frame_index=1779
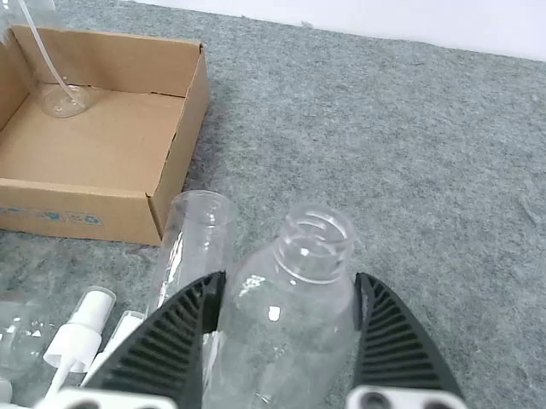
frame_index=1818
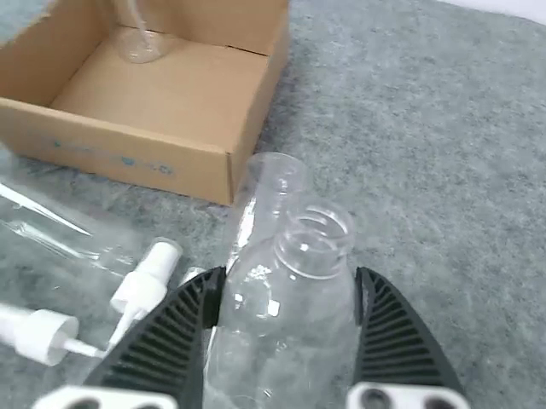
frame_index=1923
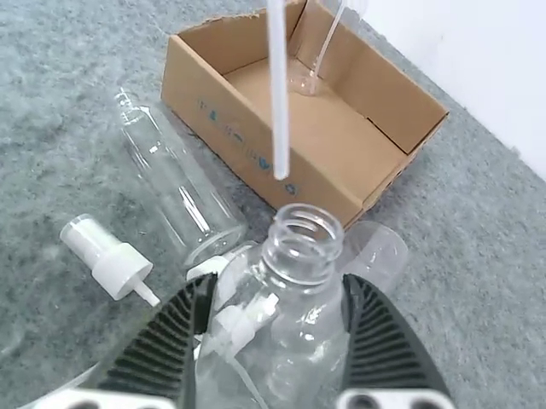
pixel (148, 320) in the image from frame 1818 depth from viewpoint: 9.7 centimetres
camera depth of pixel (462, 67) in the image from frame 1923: 41.1 centimetres
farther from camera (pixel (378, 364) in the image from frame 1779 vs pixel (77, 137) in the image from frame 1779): pixel (77, 137) in the image from frame 1779
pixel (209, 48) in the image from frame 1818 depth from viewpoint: 32.5 centimetres
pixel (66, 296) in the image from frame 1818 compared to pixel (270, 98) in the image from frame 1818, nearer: pixel (66, 296) in the image from frame 1818
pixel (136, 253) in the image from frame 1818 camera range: 22.7 centimetres
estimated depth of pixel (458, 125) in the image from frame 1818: 27.8 centimetres
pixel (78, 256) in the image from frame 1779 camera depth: 23.3 centimetres
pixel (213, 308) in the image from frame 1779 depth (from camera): 11.7 centimetres
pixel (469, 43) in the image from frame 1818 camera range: 33.2 centimetres
